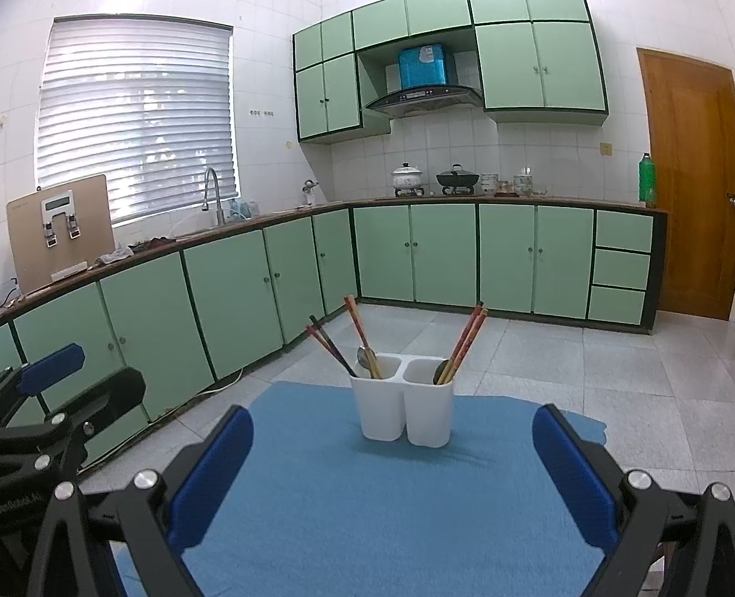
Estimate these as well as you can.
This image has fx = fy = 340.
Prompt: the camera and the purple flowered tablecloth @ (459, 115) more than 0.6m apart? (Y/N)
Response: not in view

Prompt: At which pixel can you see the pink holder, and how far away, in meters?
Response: no pink holder in view

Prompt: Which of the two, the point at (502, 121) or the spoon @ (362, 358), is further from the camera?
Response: the point at (502, 121)

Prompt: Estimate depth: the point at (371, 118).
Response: 2.4m

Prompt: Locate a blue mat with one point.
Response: (380, 534)

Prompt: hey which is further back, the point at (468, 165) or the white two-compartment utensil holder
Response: the point at (468, 165)

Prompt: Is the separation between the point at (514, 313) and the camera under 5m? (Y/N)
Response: Y

